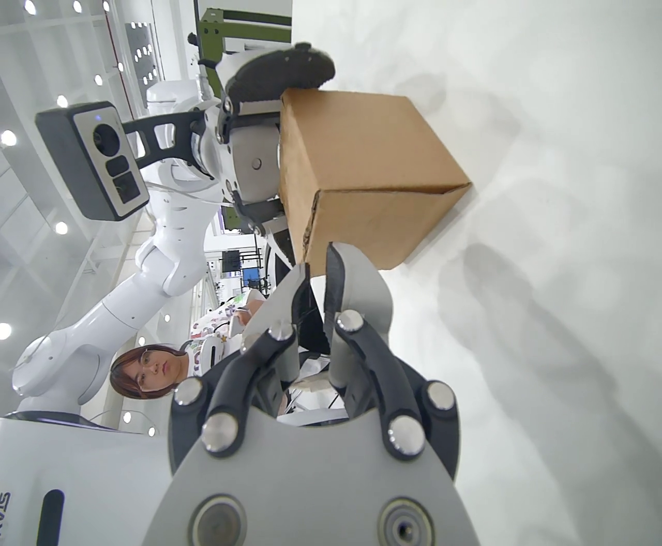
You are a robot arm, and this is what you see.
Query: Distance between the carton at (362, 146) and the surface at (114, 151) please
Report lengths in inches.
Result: 5.9 inches
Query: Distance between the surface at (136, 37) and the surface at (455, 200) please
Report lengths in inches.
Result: 265.0 inches
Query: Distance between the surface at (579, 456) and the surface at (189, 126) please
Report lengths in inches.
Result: 12.0 inches
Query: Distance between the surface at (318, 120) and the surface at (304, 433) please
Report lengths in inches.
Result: 5.4 inches
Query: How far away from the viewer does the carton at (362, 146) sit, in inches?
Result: 4.8 inches
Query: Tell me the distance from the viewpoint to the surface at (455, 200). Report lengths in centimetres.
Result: 12.8 centimetres
